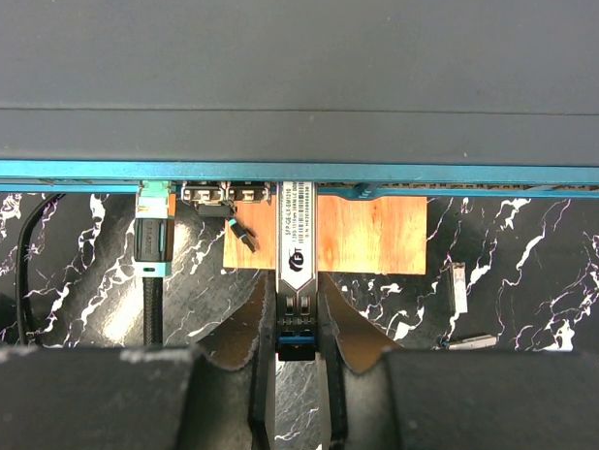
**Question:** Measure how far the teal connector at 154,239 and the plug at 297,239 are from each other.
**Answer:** 5.1 centimetres

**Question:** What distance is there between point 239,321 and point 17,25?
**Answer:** 11.2 centimetres

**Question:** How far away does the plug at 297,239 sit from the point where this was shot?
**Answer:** 12.6 centimetres

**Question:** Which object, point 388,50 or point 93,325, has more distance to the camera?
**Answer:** point 93,325

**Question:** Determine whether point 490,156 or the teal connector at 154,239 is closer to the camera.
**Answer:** point 490,156

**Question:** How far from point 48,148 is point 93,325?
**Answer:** 36.3 centimetres

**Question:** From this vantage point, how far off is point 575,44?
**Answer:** 11.5 centimetres

